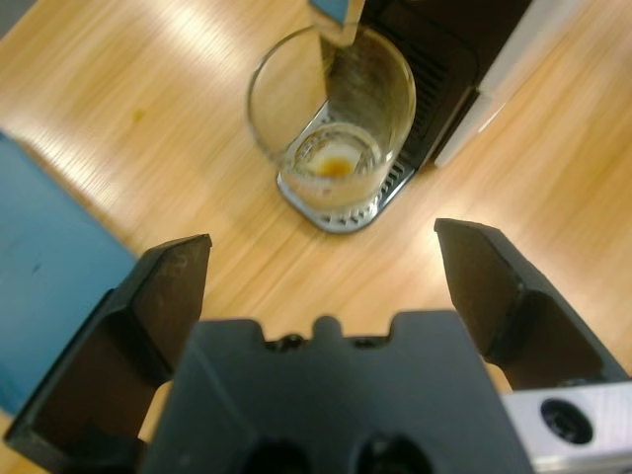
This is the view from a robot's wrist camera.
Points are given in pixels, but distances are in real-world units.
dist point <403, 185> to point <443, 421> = 18cm
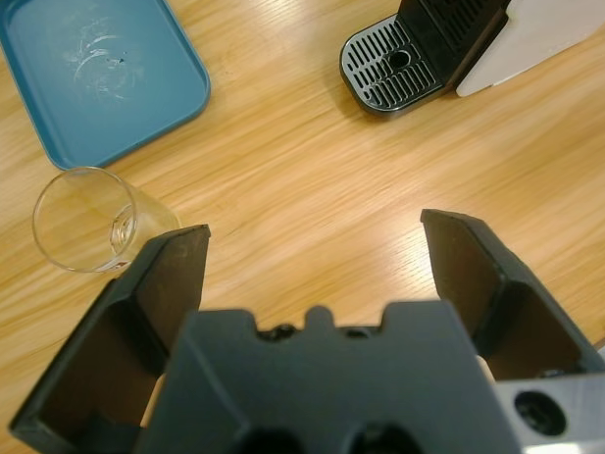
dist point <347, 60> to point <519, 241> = 23cm
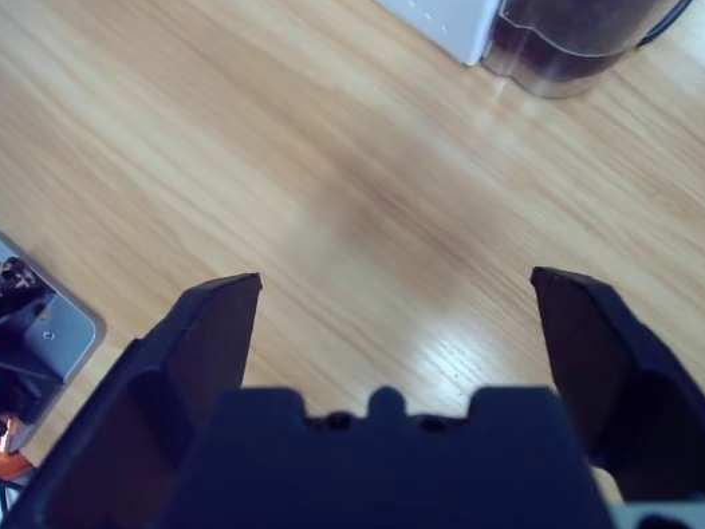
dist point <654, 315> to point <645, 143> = 11cm
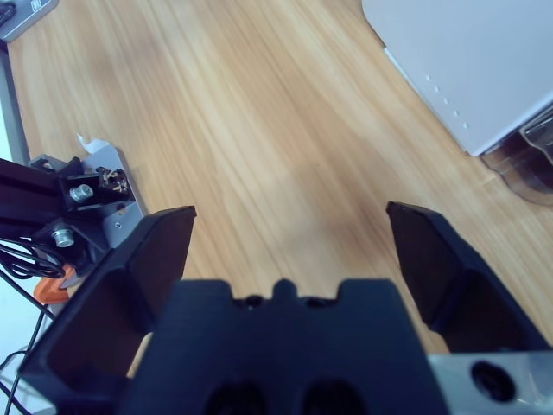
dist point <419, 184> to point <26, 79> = 47cm
